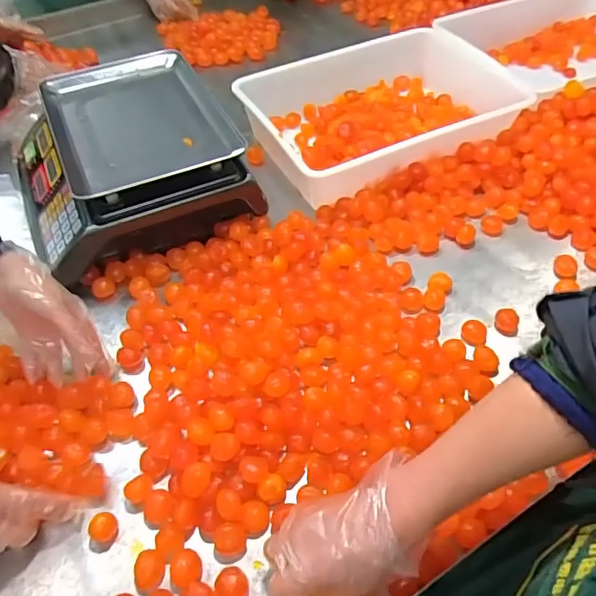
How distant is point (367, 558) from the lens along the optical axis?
15.48 inches

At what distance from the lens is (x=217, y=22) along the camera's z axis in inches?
46.05

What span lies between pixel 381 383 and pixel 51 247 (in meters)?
0.475

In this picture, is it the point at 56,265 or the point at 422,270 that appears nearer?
the point at 56,265

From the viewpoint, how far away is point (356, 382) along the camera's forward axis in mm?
594

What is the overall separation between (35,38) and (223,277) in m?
0.771

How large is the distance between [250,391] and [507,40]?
0.959m

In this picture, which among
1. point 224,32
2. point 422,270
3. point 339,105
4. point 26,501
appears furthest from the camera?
point 224,32

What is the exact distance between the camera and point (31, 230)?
73.5cm

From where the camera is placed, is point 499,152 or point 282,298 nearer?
point 282,298

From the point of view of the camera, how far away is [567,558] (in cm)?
38.3

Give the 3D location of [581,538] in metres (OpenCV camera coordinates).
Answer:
(0.215, 0.183, 0.385)

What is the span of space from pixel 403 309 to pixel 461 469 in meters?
0.312

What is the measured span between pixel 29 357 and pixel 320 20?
105.9 cm

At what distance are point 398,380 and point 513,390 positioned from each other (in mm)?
211

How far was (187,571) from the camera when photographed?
46.3cm

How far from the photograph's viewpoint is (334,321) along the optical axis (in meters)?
0.642

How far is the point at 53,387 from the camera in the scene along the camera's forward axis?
568 mm

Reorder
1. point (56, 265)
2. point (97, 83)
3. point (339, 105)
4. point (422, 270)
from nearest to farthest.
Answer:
1. point (56, 265)
2. point (422, 270)
3. point (97, 83)
4. point (339, 105)

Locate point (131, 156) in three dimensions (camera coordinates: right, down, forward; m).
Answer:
(-0.223, -0.189, 0.679)

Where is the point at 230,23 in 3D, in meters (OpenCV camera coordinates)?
(-0.155, -0.630, 1.181)

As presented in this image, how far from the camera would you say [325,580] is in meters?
0.401

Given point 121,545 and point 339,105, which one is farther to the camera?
point 339,105
